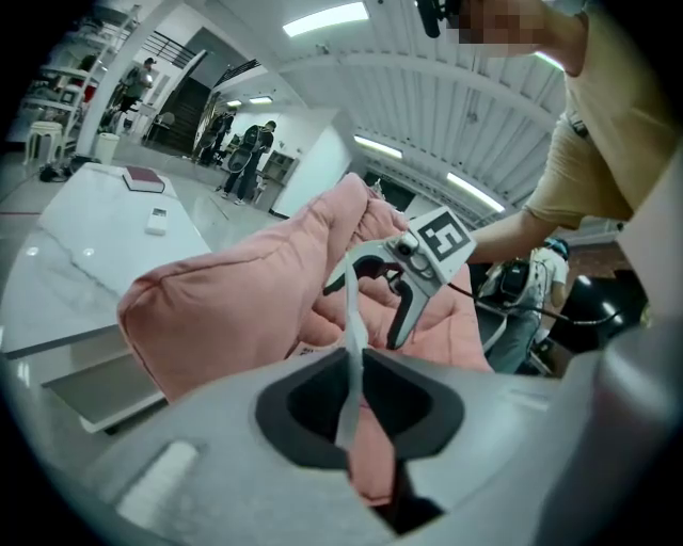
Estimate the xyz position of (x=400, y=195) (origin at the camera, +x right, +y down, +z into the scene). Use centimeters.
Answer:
(143.0, -206.7, 406.1)

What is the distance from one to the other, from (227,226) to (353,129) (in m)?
3.426

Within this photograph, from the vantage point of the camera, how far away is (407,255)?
7.88 inches

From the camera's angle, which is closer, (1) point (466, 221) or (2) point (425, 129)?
(2) point (425, 129)

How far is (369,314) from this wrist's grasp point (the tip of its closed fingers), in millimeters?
403

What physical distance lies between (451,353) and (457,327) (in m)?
0.099

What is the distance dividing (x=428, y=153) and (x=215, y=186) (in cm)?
406.4

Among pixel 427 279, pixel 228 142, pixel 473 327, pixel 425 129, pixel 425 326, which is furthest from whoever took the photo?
pixel 228 142

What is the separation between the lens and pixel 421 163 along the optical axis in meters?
2.899

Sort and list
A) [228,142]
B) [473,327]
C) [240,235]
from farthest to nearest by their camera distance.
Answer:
[228,142], [240,235], [473,327]

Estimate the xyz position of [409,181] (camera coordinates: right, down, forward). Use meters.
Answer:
(1.616, -2.378, 3.823)

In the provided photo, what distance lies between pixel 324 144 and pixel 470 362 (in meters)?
3.795

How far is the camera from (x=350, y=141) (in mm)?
3167

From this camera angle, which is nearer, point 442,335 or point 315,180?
point 442,335

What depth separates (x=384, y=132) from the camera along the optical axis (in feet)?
8.895

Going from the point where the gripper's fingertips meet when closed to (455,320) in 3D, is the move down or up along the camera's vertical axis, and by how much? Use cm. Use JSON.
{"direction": "down", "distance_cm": 10.6}

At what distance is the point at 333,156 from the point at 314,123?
31.94 inches

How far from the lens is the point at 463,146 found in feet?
6.084

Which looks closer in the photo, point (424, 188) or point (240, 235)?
point (240, 235)

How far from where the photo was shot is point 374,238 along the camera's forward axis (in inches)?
22.05

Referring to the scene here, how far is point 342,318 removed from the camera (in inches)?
17.50

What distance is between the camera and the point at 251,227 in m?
1.863

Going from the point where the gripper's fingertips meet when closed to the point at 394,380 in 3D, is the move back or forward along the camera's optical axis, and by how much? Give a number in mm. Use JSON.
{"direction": "back", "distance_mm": 38}

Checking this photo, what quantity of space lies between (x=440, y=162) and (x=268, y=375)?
149.21 inches

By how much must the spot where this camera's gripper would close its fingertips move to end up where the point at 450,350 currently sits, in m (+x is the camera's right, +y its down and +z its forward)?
(0.272, 0.162, 0.263)

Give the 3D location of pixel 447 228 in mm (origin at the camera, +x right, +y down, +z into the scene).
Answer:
(123, -53, 179)

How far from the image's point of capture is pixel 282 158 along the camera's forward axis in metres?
2.712
